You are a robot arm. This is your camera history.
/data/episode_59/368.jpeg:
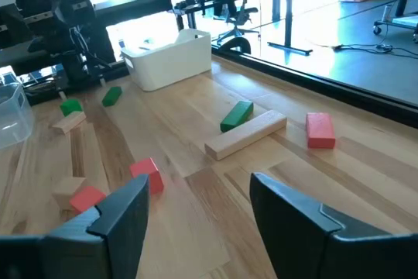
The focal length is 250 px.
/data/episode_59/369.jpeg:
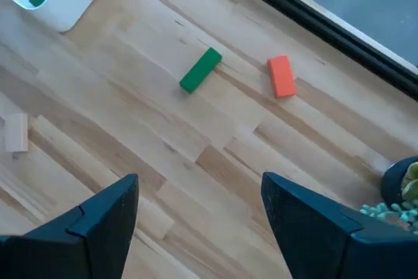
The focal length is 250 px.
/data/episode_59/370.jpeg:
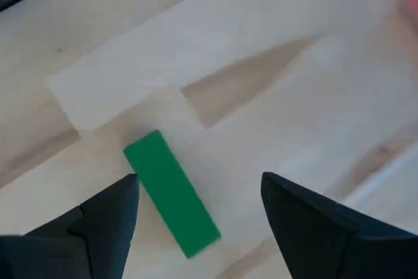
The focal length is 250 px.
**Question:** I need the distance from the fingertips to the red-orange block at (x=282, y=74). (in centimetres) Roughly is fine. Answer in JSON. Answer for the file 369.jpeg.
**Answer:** {"value_cm": 32}

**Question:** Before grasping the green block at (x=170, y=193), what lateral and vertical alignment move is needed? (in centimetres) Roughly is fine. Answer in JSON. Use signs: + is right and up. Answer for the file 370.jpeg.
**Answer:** {"right_cm": -2, "up_cm": -3}

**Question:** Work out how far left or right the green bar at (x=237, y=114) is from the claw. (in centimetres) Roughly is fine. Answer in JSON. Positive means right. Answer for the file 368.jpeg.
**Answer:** {"right_cm": 8}

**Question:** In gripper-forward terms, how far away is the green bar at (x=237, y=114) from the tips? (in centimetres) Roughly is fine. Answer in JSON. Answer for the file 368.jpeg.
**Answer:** {"value_cm": 27}

